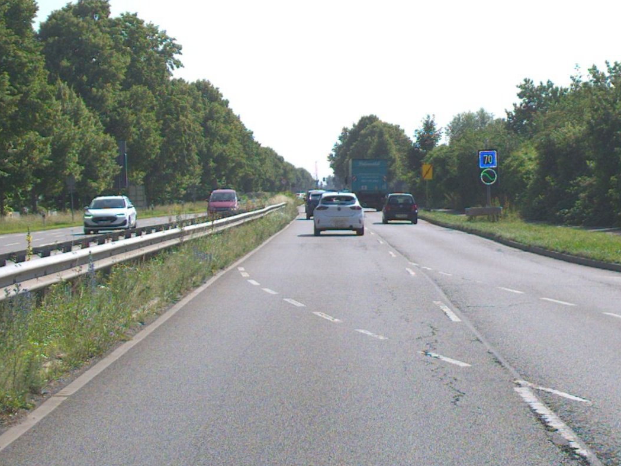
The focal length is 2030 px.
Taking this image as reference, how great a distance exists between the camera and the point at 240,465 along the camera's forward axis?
1124 centimetres

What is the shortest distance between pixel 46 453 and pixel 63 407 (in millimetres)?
2331

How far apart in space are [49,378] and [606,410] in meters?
3.92

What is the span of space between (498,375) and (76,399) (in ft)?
13.1

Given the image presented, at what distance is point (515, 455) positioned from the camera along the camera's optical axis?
38.6ft

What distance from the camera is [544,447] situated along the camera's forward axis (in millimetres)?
12154

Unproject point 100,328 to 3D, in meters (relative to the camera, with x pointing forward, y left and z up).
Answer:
(18.04, 1.86, -0.84)

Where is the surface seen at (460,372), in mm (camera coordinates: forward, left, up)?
(17100, -1266, -1167)

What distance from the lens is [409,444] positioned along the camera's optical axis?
12.2 meters

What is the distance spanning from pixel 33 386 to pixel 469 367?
4.87m

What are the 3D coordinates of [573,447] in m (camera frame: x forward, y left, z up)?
(12.13, -1.57, -1.28)

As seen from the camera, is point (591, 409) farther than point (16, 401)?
Yes

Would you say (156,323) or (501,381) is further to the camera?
(156,323)

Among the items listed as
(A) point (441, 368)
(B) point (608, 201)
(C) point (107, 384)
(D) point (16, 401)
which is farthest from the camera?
(B) point (608, 201)

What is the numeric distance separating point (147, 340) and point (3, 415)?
23.9 ft

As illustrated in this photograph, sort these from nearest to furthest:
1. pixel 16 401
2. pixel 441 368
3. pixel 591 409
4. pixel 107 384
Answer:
pixel 16 401 → pixel 591 409 → pixel 107 384 → pixel 441 368

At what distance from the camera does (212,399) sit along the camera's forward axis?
1472 cm

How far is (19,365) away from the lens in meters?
14.9

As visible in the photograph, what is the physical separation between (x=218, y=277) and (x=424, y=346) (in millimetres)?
13283

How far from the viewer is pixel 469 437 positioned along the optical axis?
41.2 ft

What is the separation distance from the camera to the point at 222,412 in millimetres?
13830

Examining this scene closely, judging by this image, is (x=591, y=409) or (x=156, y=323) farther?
(x=156, y=323)

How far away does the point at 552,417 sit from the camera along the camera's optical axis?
539 inches
